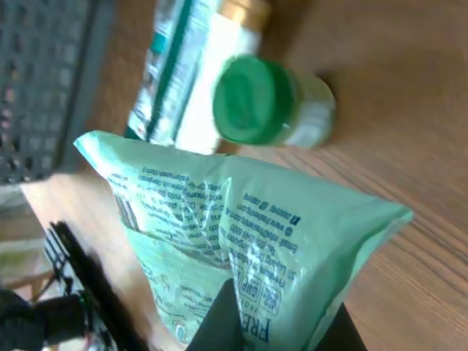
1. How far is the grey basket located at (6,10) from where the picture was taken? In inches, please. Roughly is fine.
19 inches.
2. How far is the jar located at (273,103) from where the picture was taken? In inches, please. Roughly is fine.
10 inches.
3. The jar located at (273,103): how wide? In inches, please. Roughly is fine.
2 inches.
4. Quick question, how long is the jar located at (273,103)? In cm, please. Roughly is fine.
10 centimetres.
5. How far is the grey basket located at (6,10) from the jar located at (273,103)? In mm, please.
442 millimetres.
